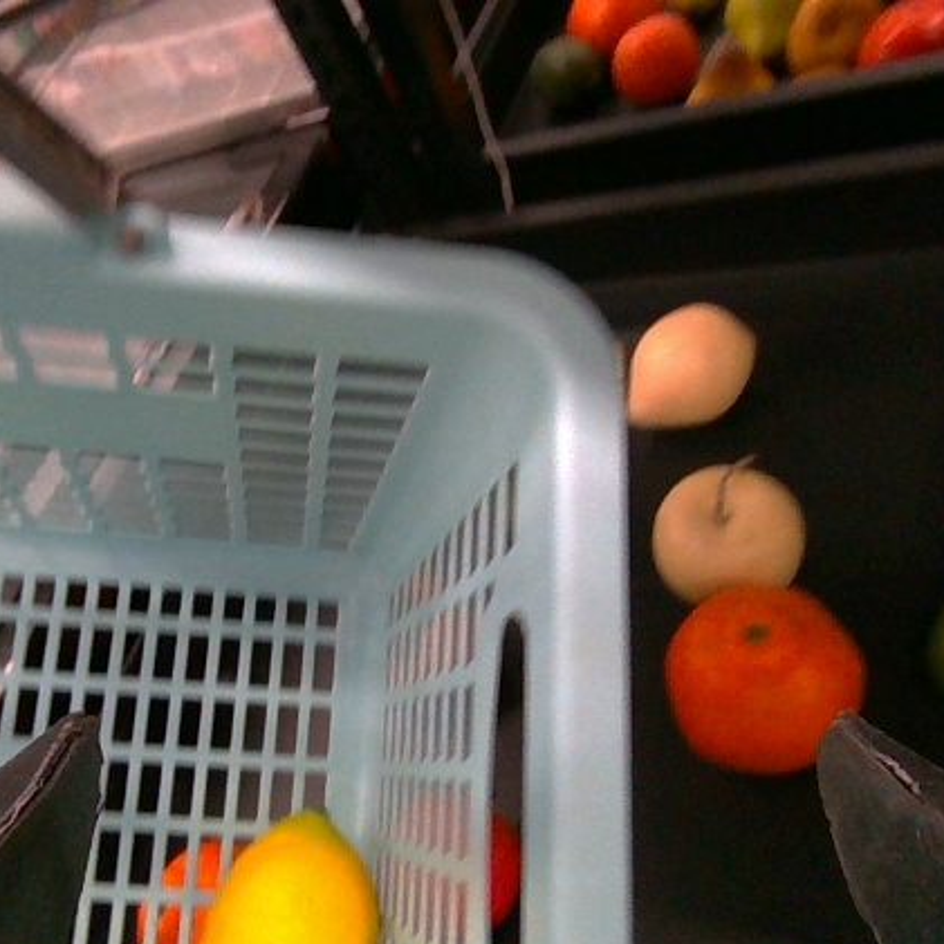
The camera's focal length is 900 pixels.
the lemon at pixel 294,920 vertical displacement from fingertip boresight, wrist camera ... down 209 millimeters
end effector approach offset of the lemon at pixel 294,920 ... 136 millimeters
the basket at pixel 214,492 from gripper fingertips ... 251 millimeters
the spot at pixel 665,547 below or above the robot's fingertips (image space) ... above
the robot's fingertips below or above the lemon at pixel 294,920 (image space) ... above
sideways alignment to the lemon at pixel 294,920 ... left 38 millimeters
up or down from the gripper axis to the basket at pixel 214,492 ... down
